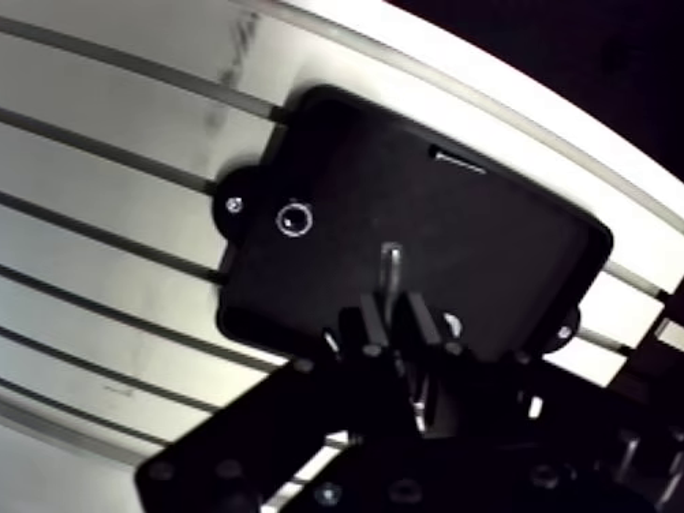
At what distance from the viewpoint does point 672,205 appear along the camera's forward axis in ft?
0.975

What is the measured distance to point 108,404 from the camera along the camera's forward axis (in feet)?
1.083

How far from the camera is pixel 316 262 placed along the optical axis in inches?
11.31

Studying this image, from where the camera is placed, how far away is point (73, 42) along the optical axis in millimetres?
228

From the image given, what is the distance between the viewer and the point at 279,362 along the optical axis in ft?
1.064

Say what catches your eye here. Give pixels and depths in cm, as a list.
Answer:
- black tray [500, 225]: 28.7 cm

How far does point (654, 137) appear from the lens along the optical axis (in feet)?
4.041

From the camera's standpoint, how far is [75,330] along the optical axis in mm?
302

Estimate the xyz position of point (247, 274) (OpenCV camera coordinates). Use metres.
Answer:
(-0.052, 0.010, 0.286)

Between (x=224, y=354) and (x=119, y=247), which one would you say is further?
(x=224, y=354)

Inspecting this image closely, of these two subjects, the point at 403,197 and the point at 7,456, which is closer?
the point at 403,197

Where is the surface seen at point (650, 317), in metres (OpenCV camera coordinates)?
(0.228, 0.043, 0.335)

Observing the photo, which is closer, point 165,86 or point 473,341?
point 165,86

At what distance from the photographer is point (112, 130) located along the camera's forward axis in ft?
0.814

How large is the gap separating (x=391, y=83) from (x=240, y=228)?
10.7 cm

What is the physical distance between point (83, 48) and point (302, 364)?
207mm

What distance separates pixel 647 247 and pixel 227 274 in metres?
0.272

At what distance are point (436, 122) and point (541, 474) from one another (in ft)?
0.690
